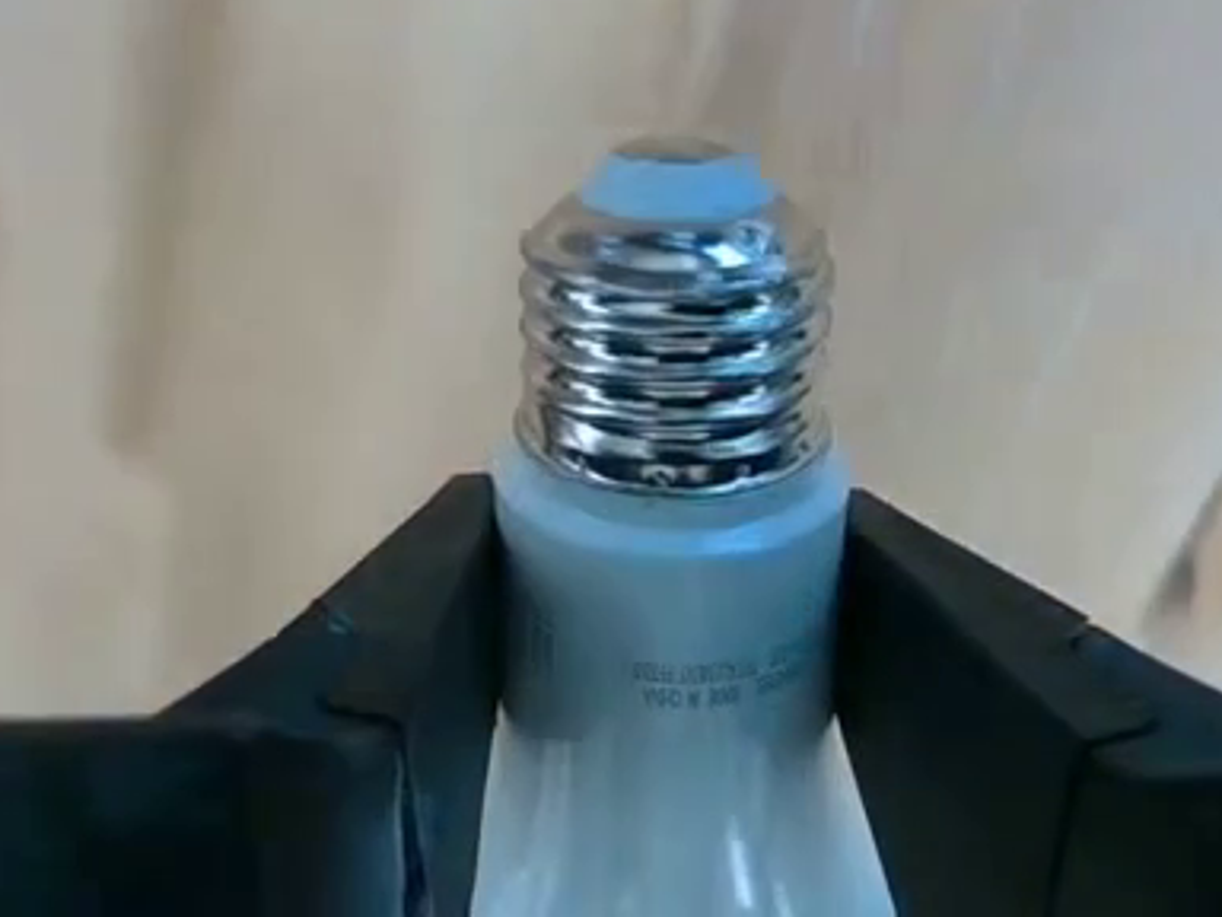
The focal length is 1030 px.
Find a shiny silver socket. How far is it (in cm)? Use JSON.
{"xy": [676, 307], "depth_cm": 8.0}
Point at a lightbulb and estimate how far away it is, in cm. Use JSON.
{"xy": [669, 807], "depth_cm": 8.5}
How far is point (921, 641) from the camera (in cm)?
7.7
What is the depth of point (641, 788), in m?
0.085
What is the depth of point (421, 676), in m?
0.067
